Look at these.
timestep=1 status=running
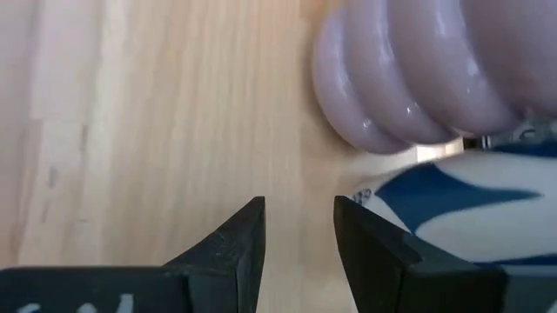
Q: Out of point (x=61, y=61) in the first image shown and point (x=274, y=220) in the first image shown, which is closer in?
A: point (x=61, y=61) in the first image shown
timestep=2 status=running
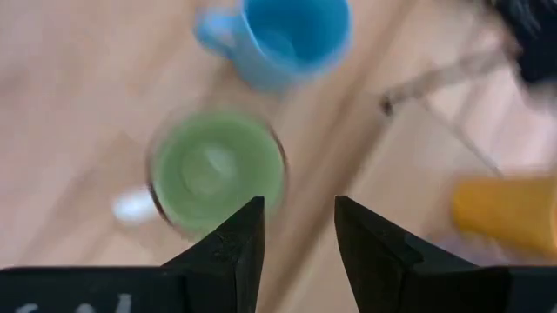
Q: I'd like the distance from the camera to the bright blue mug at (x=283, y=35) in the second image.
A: around 28.6 cm
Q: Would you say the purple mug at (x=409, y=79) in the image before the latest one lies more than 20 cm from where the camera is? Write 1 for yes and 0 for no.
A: 0
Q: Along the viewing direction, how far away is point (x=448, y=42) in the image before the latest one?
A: around 9.8 cm
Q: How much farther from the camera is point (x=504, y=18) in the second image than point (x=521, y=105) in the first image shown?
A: 29.8 cm
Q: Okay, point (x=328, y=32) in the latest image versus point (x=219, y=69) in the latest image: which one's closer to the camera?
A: point (x=328, y=32) in the latest image
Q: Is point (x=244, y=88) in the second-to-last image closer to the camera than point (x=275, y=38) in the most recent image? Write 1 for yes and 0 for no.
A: 1
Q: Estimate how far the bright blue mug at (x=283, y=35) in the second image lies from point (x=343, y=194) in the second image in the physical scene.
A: around 17.3 cm
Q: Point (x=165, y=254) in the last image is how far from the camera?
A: around 26.7 cm
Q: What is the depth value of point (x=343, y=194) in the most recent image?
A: around 28.5 cm
